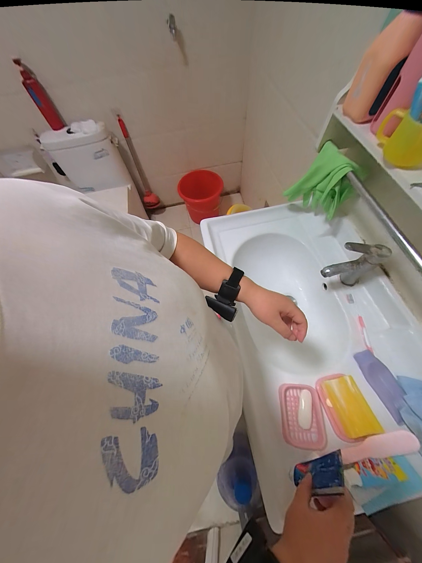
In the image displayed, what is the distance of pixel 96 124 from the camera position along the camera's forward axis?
1.048m

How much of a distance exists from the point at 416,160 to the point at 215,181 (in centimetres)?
112.5

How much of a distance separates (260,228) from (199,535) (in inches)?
54.47

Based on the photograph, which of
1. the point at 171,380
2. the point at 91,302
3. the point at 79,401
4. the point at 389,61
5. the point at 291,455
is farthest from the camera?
the point at 291,455

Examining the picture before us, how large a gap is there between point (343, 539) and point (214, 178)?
58.05 inches

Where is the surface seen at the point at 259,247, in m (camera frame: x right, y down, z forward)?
(0.179, -0.127, 0.722)

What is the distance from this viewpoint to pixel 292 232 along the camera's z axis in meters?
0.692

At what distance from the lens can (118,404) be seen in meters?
0.151

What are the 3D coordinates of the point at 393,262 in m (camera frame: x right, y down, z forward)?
(0.496, -0.052, 0.529)

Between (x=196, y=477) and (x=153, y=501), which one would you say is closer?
(x=153, y=501)

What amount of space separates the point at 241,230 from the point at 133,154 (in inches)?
49.86

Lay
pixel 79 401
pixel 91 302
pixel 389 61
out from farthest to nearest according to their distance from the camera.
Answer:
pixel 389 61, pixel 91 302, pixel 79 401

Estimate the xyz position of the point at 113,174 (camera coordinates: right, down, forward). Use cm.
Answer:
(-64.5, -71.0, 129.1)

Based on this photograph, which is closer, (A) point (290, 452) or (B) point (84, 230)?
(B) point (84, 230)

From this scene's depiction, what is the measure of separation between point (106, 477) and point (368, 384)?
60.4 centimetres

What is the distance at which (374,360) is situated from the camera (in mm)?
479

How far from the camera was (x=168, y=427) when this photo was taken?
0.169 m

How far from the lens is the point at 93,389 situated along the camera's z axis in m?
0.144

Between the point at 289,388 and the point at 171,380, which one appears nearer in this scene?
the point at 171,380

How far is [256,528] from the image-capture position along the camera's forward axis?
1.006 ft

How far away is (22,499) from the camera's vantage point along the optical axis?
0.106 metres

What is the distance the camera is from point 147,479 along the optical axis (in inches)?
5.71

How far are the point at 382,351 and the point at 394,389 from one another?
95 mm
